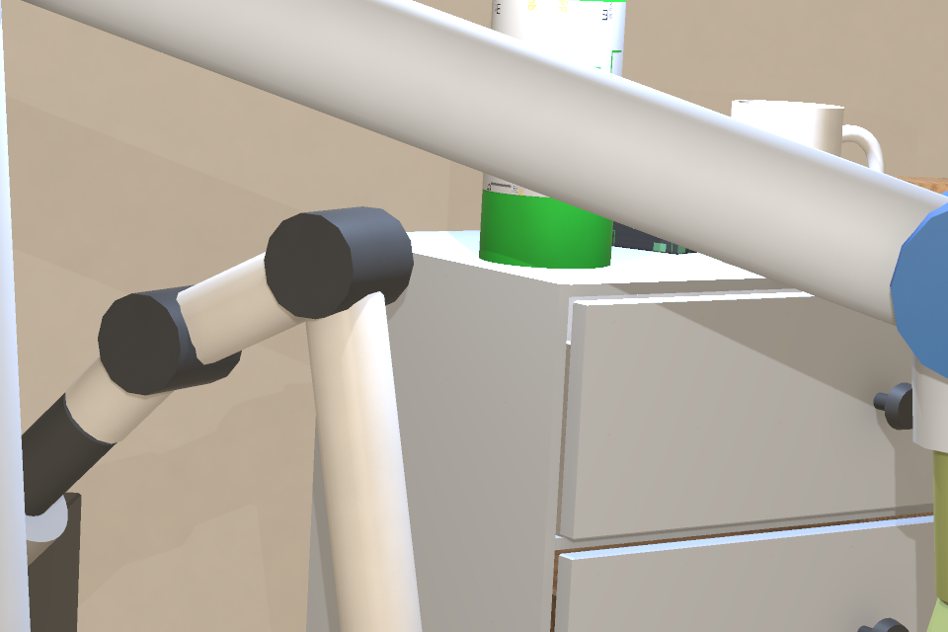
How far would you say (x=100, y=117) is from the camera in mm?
4450

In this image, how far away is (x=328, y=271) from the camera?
1.488 m

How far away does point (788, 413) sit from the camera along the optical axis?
1.606 meters

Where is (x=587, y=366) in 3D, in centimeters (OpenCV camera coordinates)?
(6.1, 2.7, 151.8)

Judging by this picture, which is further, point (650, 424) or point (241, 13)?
point (650, 424)

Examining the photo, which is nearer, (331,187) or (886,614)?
(886,614)

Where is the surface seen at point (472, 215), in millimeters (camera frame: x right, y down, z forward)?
(-2, -162, 4570)

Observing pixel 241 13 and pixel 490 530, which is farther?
pixel 490 530

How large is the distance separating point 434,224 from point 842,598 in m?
2.941

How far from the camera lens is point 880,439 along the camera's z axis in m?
1.651

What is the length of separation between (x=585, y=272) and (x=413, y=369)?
0.403 feet

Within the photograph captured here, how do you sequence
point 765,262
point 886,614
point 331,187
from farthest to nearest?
point 331,187 → point 886,614 → point 765,262

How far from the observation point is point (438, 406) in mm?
1612

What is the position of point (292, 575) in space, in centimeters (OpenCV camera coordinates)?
(-29.5, 42.2, 460.4)

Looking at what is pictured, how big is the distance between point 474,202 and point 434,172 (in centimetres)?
8.2

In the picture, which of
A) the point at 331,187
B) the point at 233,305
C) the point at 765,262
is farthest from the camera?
the point at 331,187

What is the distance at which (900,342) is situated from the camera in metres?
1.649

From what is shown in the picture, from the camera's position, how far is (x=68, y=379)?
449.9 cm

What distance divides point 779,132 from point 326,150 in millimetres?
2923

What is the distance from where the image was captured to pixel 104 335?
1.566 meters

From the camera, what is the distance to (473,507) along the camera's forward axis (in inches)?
62.48

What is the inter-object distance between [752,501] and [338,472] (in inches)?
9.80

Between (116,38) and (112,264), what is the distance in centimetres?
35.7
